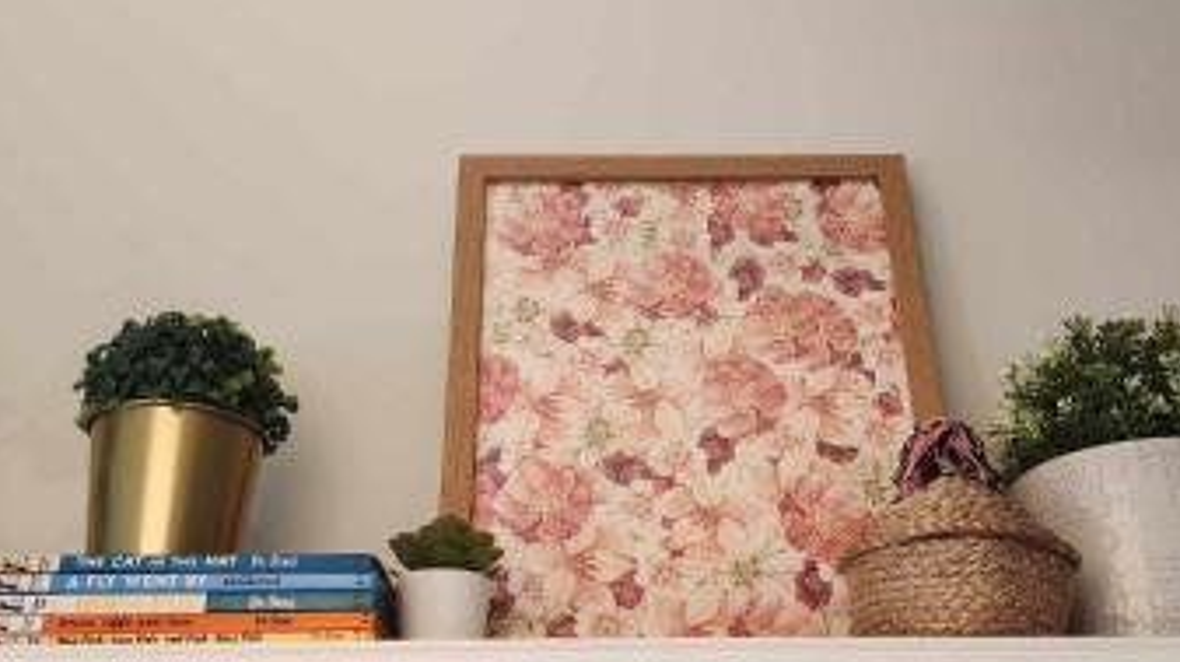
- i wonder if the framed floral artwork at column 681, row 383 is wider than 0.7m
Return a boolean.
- False
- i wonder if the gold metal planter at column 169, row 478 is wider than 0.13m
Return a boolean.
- False
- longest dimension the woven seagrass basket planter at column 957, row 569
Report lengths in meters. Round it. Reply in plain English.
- From one end to the other, the woven seagrass basket planter at column 957, row 569 is roughly 0.12m.
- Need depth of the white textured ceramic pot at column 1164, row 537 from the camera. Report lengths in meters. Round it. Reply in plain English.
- In this image, the depth of the white textured ceramic pot at column 1164, row 537 is roughly 0.87m.
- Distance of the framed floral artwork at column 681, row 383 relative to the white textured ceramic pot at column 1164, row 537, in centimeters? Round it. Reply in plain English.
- Measured in 3D, the distance from the white textured ceramic pot at column 1164, row 537 to the framed floral artwork at column 681, row 383 is 30cm.
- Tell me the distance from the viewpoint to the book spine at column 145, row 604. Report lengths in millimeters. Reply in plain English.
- The z-distance from the camera to the book spine at column 145, row 604 is 834mm.
